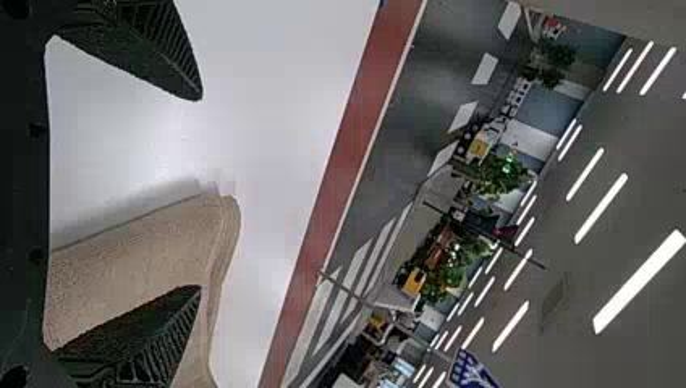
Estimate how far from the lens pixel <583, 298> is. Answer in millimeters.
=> 4390
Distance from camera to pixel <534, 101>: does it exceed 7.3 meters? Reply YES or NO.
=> YES
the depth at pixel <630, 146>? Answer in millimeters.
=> 5770
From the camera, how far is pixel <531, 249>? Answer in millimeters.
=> 8428
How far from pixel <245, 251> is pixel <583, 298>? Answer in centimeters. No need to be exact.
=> 518
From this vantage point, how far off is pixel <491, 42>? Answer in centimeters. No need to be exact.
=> 588
